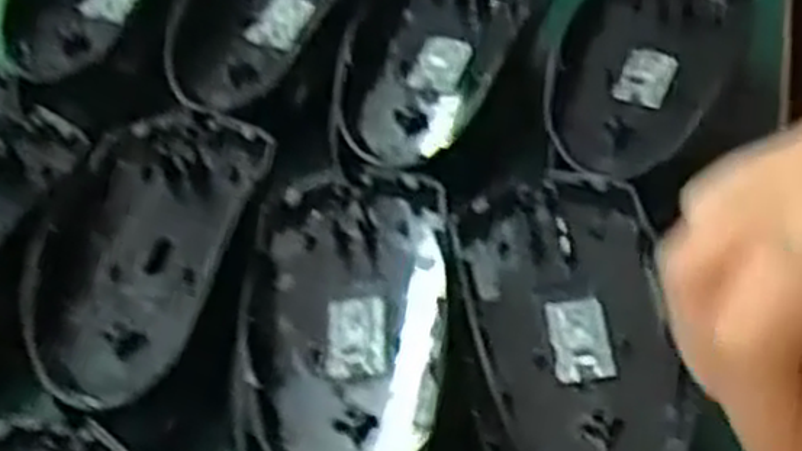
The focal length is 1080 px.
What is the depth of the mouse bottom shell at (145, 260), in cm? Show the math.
Opposite edges: (197, 112), (62, 403)
True span ≈ 10.2 cm
Span in the image = sqrt((197 - 62)^2 + (403 - 112)^2) = 321 px
Depth = focal length * true span / span in the image = 1080 * 10.2 / 321 = 34.3 cm
